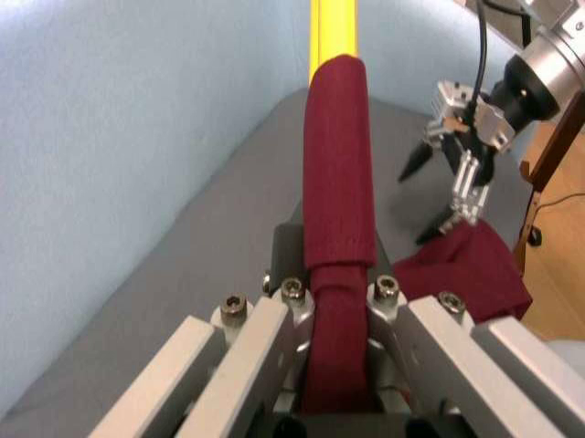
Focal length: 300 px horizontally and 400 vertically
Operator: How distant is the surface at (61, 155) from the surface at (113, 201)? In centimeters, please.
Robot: 10.1
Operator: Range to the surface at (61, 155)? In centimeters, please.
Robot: 44.9
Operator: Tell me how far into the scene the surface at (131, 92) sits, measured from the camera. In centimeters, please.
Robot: 50.5
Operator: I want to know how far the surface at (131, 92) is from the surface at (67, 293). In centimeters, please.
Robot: 28.5
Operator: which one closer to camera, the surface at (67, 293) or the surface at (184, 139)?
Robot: surface at (67, 293)
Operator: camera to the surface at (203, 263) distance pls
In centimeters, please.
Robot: 56.8
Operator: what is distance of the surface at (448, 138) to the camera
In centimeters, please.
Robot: 42.0
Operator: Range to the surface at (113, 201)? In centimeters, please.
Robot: 53.3
